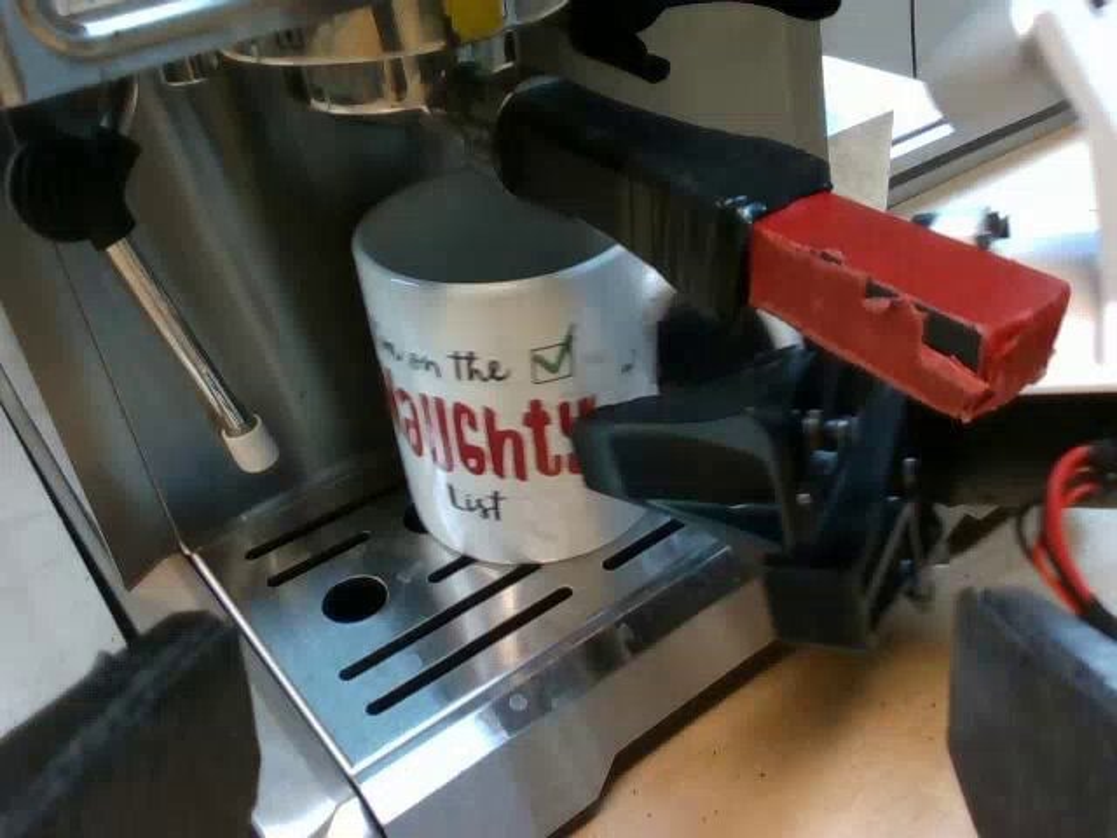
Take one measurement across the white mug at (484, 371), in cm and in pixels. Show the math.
Actual size ≈ 7.6 cm
Endpoints: (390, 394), (655, 330)
Size in the image = √((655 − 390)² + (394 − 330)²) = 273 px
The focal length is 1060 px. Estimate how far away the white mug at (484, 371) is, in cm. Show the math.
Distance from the camera = focal length × actual size / size in the image = 1060 × 7.6 / 273 = 29.5 cm
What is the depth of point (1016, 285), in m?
0.152
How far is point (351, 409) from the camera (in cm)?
34.7
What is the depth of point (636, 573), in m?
0.310
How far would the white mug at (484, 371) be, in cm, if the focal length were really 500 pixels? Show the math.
Distance from the camera = focal length × actual size / size in the image = 500 × 7.6 / 273 = 13.9 cm
